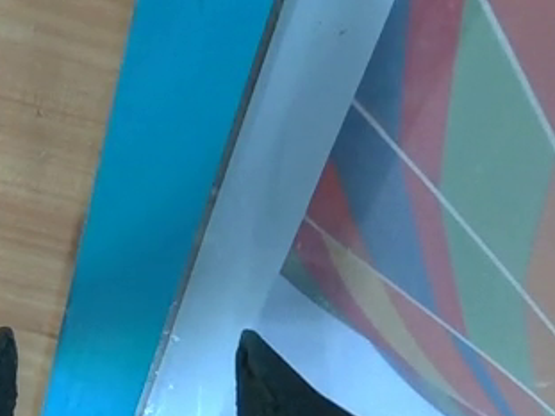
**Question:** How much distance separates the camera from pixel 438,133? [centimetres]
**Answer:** 14 cm

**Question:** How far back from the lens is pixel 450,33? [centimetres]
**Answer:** 14 cm

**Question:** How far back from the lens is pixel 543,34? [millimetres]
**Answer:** 137 mm

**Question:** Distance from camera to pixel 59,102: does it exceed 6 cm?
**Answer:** yes

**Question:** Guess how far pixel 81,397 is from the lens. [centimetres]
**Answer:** 17 cm

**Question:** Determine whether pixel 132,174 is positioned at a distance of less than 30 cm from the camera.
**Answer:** yes

